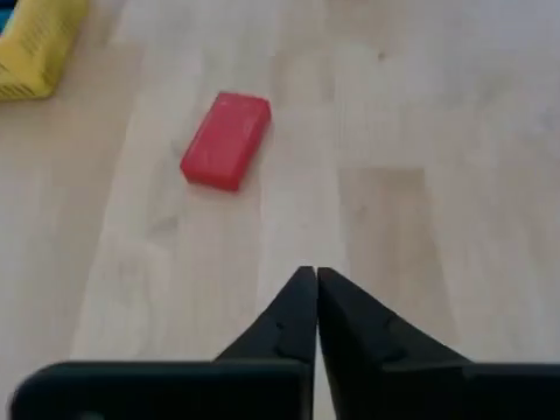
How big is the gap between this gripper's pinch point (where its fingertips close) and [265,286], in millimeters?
87

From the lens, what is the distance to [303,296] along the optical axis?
84 mm

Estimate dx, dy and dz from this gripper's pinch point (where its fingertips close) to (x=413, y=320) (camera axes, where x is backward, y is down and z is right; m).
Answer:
(-0.068, 0.032, 0.054)

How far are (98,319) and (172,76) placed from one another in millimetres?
172

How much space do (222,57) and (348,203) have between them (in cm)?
14.8

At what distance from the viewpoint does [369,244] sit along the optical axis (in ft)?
0.649

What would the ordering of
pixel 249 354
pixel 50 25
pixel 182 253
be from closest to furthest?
pixel 249 354 → pixel 182 253 → pixel 50 25

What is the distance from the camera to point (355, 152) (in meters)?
0.225

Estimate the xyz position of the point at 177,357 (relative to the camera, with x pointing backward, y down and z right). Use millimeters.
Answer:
(-181, 71, -49)

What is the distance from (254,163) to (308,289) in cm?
15.0

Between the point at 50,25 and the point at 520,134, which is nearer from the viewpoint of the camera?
the point at 520,134

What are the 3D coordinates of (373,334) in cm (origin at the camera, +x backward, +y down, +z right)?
(-6.7, 2.2, 1.7)

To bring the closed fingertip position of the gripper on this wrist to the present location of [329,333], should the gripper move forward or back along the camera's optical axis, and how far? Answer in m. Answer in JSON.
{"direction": "back", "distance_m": 0.023}

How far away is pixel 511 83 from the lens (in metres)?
0.238

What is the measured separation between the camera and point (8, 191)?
23.8 centimetres

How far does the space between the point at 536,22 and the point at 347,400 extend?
0.976 ft

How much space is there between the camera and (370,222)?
0.204 meters

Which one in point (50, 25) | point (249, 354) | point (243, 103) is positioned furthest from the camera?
point (50, 25)

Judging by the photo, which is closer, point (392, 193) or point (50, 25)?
point (392, 193)

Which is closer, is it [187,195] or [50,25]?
[187,195]

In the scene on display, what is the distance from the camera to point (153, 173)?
9.18 inches

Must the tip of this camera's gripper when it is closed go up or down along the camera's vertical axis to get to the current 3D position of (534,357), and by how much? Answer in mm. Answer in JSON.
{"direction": "down", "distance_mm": 45}

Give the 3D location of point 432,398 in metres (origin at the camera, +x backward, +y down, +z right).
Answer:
(-0.042, 0.021, 0.017)

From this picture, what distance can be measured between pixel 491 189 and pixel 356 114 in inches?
3.52

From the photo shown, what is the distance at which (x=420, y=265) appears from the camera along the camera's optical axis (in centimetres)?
19.0

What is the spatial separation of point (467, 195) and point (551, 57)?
123 mm

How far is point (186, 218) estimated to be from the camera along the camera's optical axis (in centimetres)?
21.6
